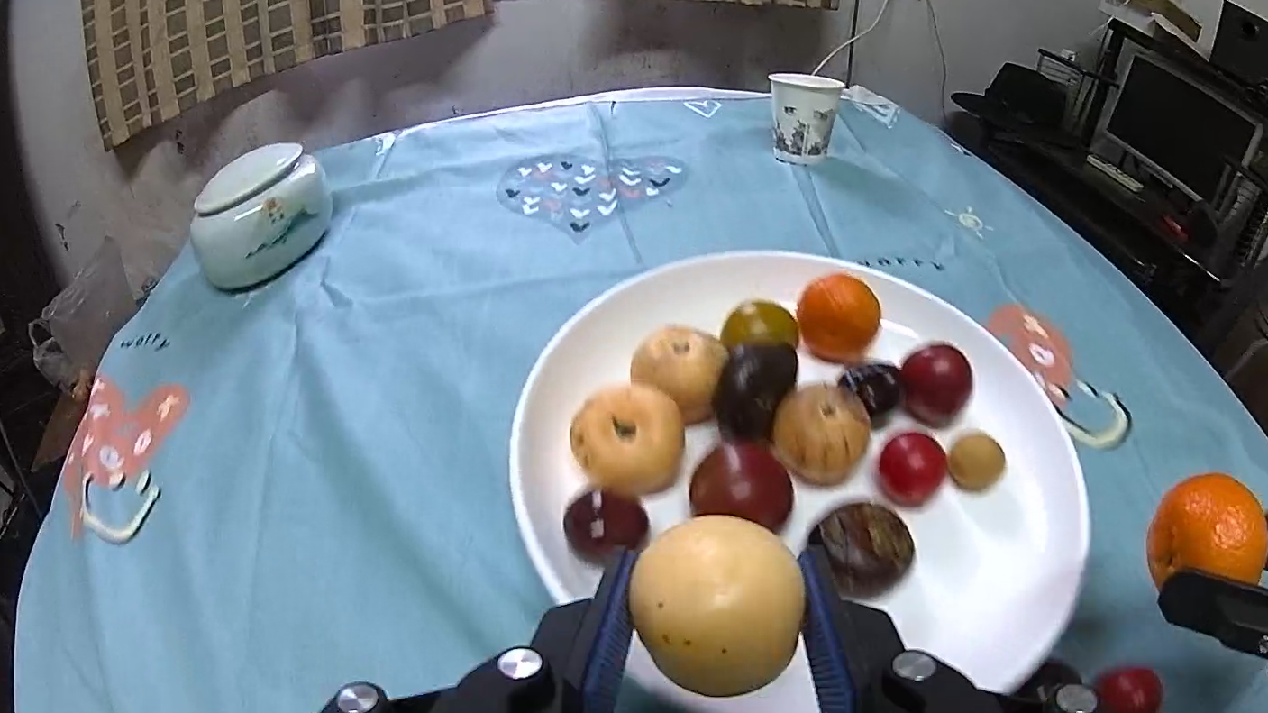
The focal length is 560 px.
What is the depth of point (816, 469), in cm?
22.2
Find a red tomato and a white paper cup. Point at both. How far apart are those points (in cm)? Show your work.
Red tomato: pixel (912, 459), depth ≈ 22.1 cm
White paper cup: pixel (807, 101), depth ≈ 44.0 cm
Difference in the image plane ≈ 30.6 cm
Depth difference = 44.0 - 22.1 = 21.9 cm
Straight-line distance = √(difference in the image plane² + depth difference²) = √(30.6² + 21.9²) = 37.6 cm
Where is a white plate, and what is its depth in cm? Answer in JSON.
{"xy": [987, 593], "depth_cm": 20.6}
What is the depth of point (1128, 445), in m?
0.272
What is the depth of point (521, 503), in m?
0.188
